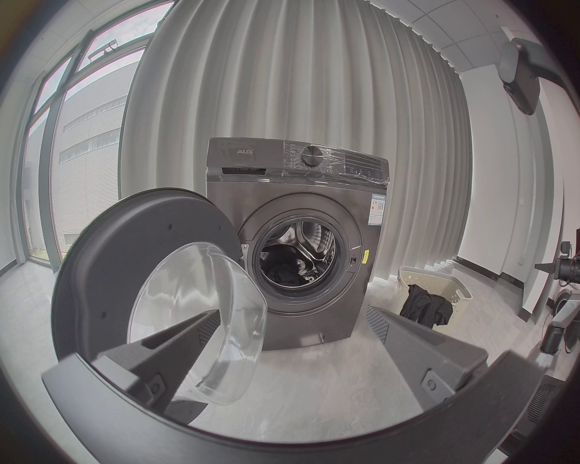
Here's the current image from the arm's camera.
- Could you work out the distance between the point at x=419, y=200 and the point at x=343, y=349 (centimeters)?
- 129.6 cm
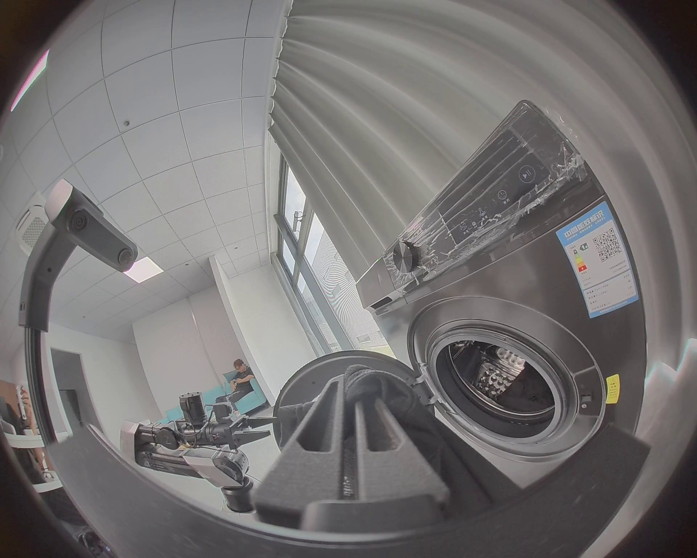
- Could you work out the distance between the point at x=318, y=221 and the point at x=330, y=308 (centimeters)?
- 136.7 cm
